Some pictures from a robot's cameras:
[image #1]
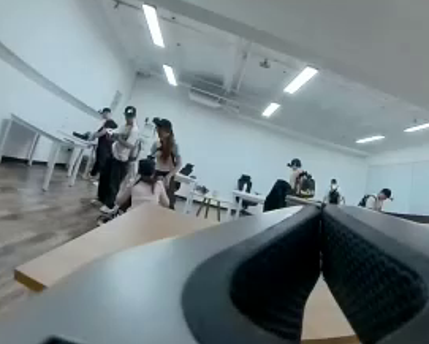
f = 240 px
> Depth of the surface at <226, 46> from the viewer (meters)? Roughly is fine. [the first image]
4.6
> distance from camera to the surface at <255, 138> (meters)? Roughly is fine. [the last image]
6.8
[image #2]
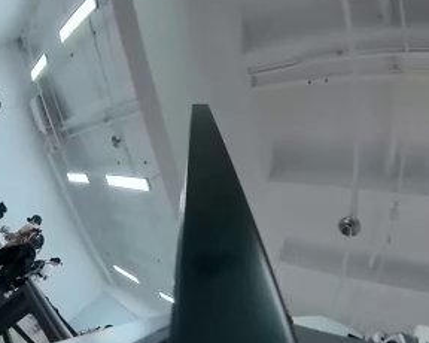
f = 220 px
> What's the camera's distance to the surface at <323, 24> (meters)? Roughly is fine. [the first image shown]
1.6
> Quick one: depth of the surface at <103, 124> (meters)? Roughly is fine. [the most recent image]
4.3
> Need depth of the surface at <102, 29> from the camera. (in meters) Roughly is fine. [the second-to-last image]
4.7
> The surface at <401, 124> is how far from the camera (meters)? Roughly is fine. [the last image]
1.8
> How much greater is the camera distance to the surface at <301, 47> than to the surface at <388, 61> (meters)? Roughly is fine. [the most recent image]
0.3
